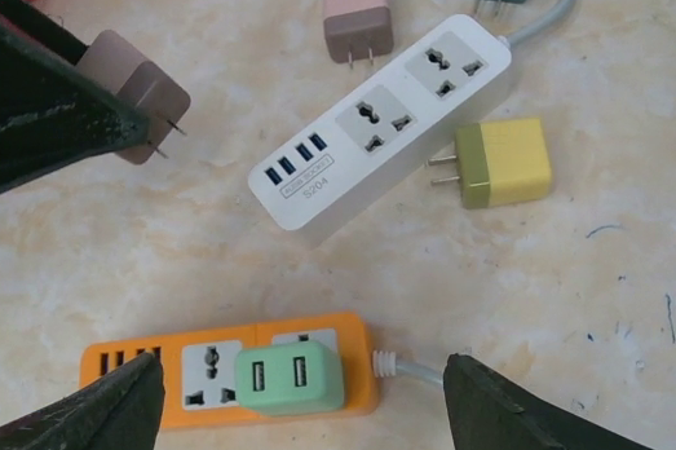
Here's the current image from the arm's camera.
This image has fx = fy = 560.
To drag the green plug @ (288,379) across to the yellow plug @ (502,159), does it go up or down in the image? up
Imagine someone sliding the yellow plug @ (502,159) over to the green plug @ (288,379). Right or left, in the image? left
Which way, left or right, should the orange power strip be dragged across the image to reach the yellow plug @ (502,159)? right
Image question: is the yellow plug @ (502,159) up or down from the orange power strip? up
